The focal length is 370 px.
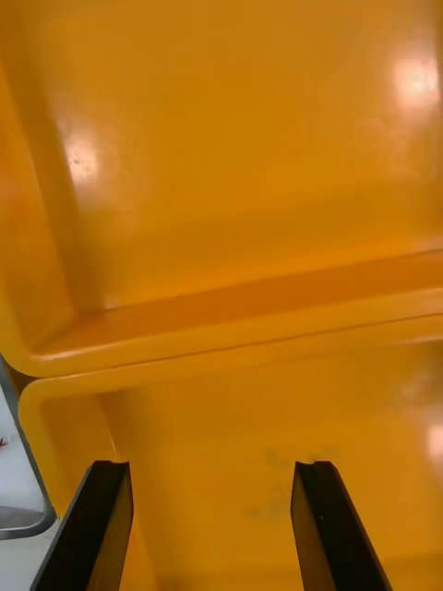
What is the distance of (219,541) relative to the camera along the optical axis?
1.057 feet

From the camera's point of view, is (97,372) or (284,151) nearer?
(97,372)

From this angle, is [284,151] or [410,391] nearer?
[284,151]

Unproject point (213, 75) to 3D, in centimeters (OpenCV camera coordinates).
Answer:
(0.0, -14.0, 23.0)

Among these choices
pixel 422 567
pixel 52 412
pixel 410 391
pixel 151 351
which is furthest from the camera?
pixel 422 567

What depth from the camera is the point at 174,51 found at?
22.8 cm

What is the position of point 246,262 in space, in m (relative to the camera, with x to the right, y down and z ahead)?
(0.023, -0.023, 0.258)

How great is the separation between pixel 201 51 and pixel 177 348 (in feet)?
0.608

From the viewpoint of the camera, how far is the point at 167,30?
225mm

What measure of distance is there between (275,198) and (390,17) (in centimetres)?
12.3

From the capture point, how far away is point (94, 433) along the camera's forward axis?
0.281 metres

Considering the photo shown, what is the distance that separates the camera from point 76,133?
24.5 cm

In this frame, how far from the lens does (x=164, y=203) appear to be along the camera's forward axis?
0.252 metres

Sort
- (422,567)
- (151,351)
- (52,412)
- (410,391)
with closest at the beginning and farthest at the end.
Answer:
(151,351) → (52,412) → (410,391) → (422,567)

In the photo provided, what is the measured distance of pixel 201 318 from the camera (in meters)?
0.221

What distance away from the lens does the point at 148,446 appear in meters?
0.303

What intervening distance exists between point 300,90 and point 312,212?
3.03 inches

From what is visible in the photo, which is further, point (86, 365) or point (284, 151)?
point (284, 151)

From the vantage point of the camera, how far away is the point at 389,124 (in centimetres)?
23.0

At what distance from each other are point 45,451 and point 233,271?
0.172 metres

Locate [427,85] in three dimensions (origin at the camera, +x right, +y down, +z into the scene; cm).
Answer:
(13.3, -13.0, 22.3)

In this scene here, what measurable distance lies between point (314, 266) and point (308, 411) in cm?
11.4

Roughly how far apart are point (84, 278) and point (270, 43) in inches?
7.86
